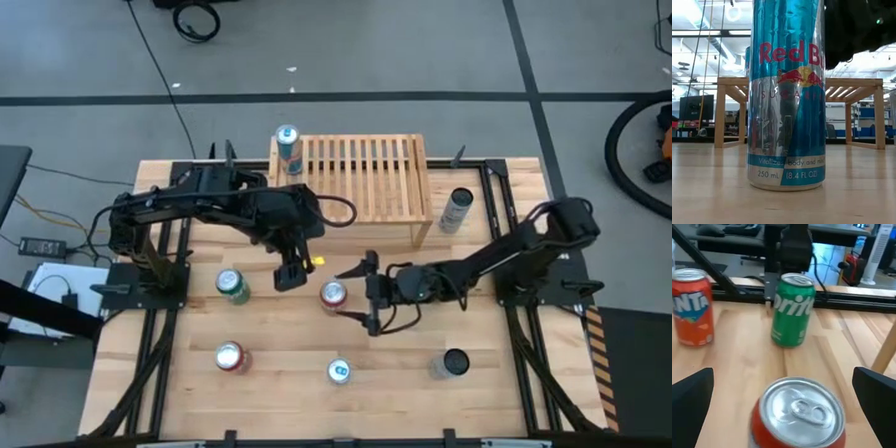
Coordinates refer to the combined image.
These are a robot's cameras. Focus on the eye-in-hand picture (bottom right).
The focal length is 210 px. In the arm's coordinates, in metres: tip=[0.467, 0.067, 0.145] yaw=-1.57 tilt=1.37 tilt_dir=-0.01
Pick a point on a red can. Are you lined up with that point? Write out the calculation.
Red can: at (799, 413)
Where the gripper would land if lowered straight down: (779, 414)
Gap right in the picture ~ 0.012 m
Gap up in the picture ~ 0.001 m
Picture right, in the arm's axes = (cos(yaw), sin(yaw)) = (cos(-1.57), sin(-1.57)) = (0.001, -1.000)
Picture up, in the arm's axes = (-sin(yaw), cos(yaw)) = (1.000, 0.001)
Move = gap right * picture right + gap up * picture up = 0.012 * (0.001, -1.000) + 0.001 * (1.000, 0.001) = (0.001, -0.012) m
Target = tip + move = (0.467, 0.067) + (0.001, -0.012) = (0.468, 0.055) m
Distance to move = sqrt(0.001**2 + (-0.012)**2) = 0.012 m
Lined up (within 0.02 m)? 0.012 < 0.02, so yes
